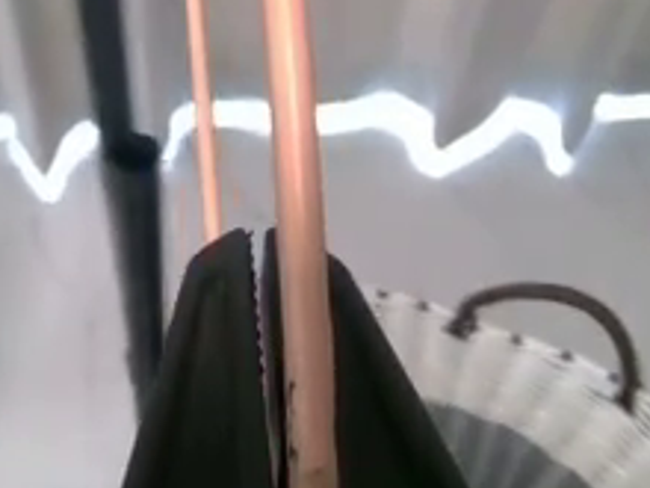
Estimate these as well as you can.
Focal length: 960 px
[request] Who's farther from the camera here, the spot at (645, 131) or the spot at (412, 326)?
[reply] The spot at (645, 131).
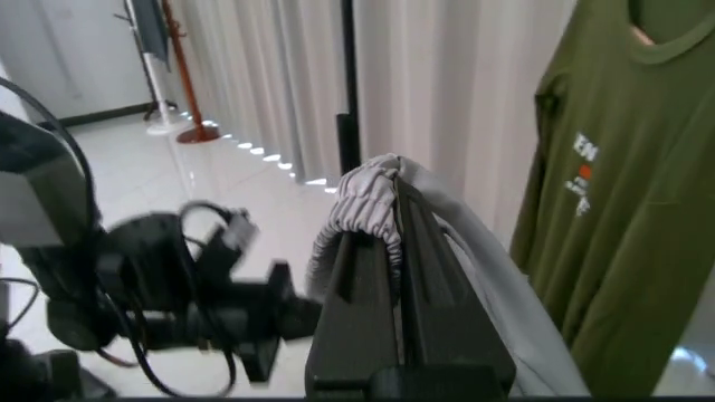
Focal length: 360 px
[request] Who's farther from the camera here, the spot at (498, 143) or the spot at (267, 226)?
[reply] The spot at (267, 226).
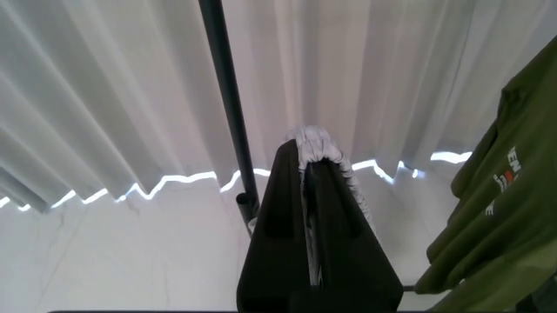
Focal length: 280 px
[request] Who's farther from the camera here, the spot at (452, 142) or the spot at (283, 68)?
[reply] The spot at (452, 142).
